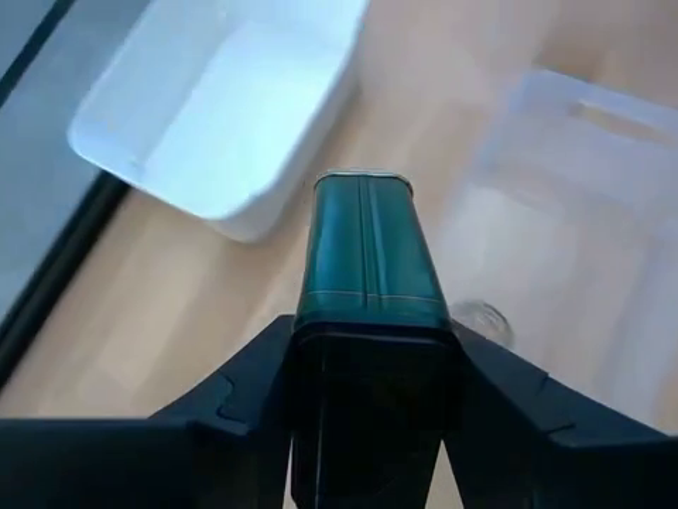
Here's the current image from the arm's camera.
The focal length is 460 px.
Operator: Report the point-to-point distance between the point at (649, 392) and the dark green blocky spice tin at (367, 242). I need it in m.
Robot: 0.277
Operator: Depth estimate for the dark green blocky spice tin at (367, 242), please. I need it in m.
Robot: 0.109
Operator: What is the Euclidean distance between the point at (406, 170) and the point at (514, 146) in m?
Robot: 0.081
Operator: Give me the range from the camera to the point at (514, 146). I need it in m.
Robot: 0.345
